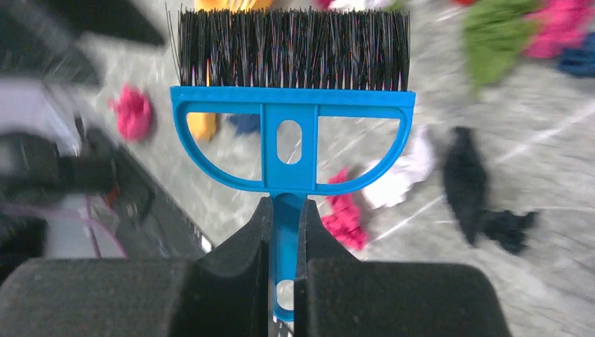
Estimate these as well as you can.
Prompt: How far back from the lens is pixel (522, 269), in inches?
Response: 8.0 inches

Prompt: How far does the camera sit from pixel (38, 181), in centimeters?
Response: 34.3 centimeters

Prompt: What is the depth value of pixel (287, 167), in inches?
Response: 5.6 inches

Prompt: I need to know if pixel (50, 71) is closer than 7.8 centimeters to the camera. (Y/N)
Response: N

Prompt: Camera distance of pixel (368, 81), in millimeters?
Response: 127 millimeters

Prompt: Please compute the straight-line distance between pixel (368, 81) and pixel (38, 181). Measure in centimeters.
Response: 39.7 centimeters

